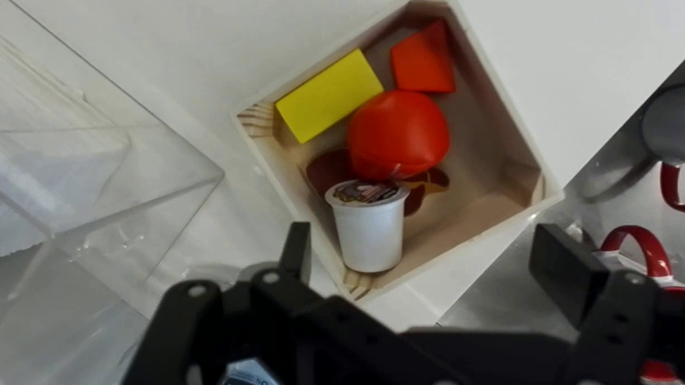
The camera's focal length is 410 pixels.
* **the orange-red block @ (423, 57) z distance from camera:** 22.4cm
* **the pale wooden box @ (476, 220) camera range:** 24.5cm
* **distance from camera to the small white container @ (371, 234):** 23.0cm
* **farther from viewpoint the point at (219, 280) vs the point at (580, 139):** the point at (219, 280)
